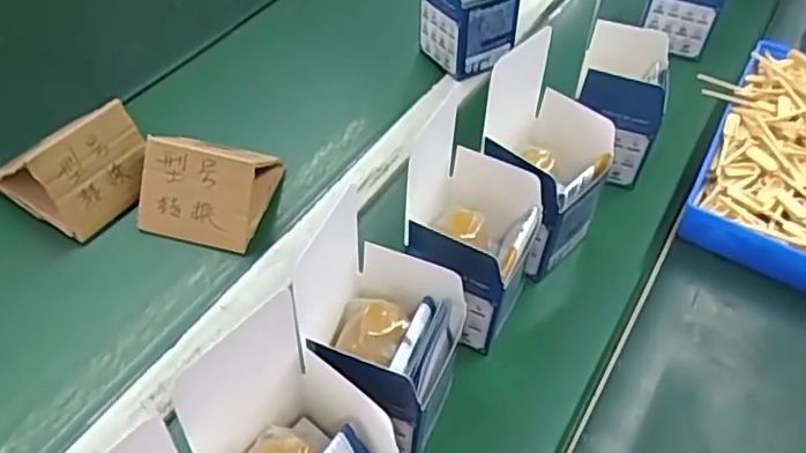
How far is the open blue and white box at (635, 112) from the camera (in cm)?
66.7
